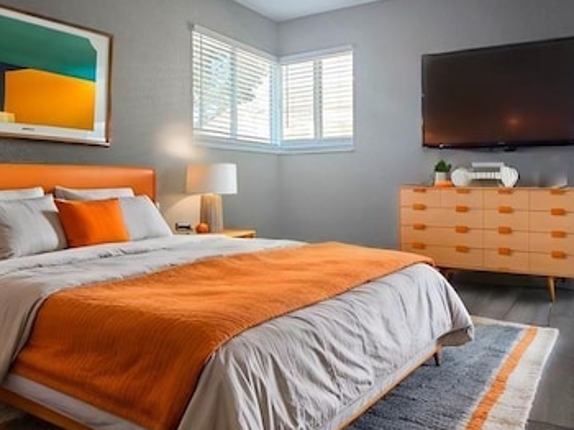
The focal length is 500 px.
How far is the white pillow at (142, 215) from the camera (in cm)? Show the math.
Edges: (140, 195), (150, 238)
Real size ≈ 29.6 cm
Size in the image = √((150 − 140)² + (238 − 195)²) = 44 px
Depth = focal length × real size ÷ size in the image = 500 × 29.6 ÷ 44 = 336.4 cm
